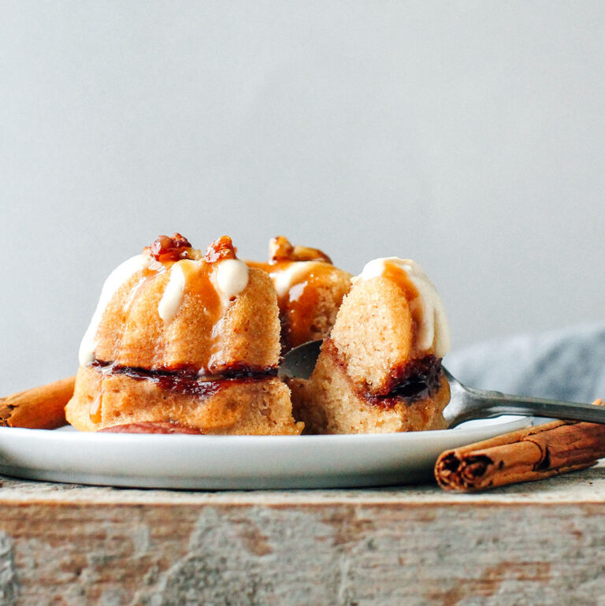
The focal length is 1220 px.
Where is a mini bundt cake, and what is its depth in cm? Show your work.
Position in the image: (183, 345)
Edges: (79, 350), (278, 340)
Size in pixels = sqrt((278 - 79)^2 + (350 - 340)^2) = 199 px
Actual size ≈ 6.3 cm
Distance = focal length * actual size / size in pixels = 1220 * 6.3 / 199 = 38.6 cm
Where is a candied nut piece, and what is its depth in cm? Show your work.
Position in the image: (293, 252)
Edges: (269, 248), (331, 259)
Size in pixels = sqrt((331 - 269)^2 + (259 - 248)^2) = 63 px
Actual size ≈ 2.4 cm
Distance = focal length * actual size / size in pixels = 1220 * 2.4 / 63 = 46.5 cm
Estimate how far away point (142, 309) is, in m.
0.39
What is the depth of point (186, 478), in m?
0.34
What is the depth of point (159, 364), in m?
0.39
